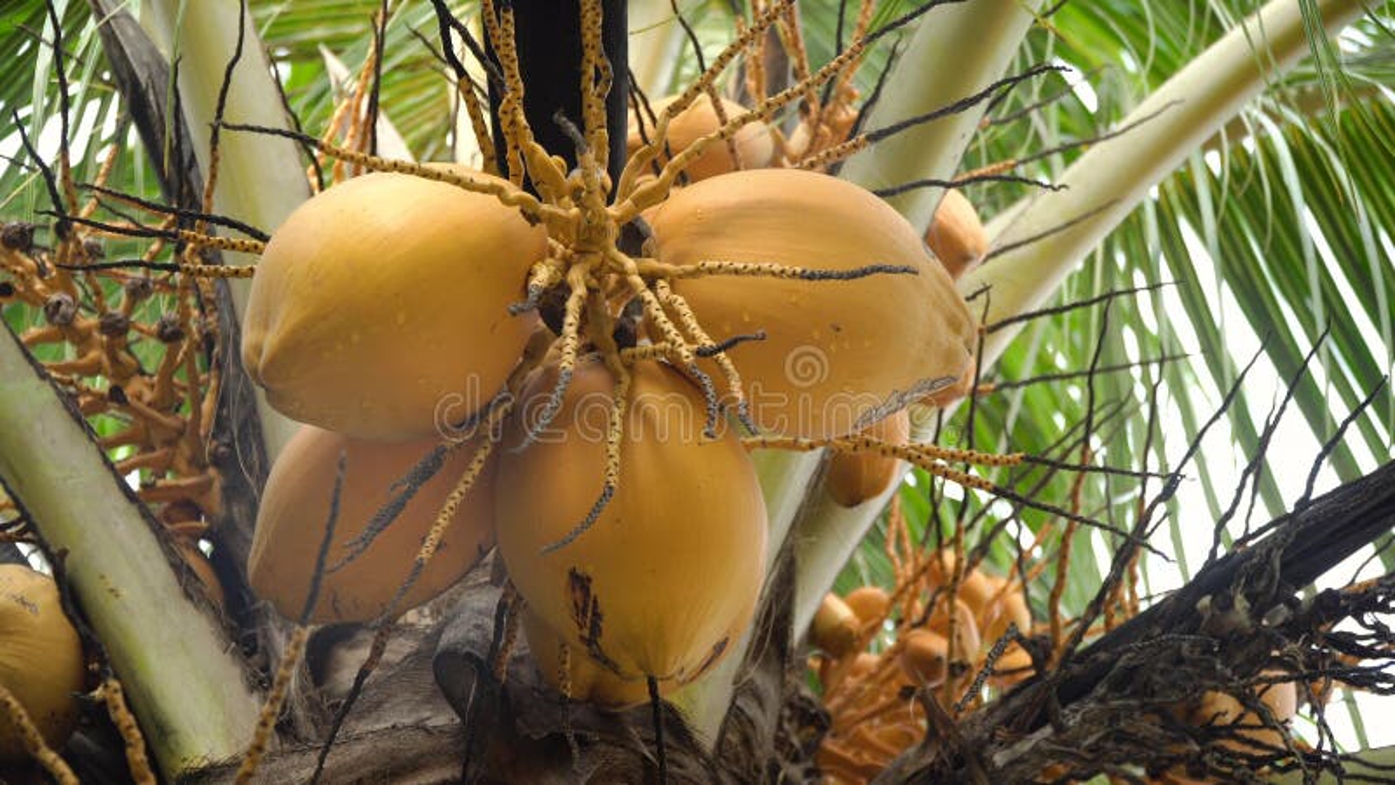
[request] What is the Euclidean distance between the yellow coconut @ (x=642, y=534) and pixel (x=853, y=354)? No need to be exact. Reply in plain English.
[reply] The direct distance between the yellow coconut @ (x=642, y=534) and pixel (x=853, y=354) works out to 0.2 m.
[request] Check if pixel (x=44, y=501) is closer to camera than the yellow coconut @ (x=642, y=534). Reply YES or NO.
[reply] NO
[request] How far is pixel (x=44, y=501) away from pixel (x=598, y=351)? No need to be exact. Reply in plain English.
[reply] The 3D distance between pixel (x=44, y=501) and pixel (x=598, y=351) comes to 0.5 m.
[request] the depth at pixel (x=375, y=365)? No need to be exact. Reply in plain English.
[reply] The distance from the camera to pixel (x=375, y=365) is 1.2 m.
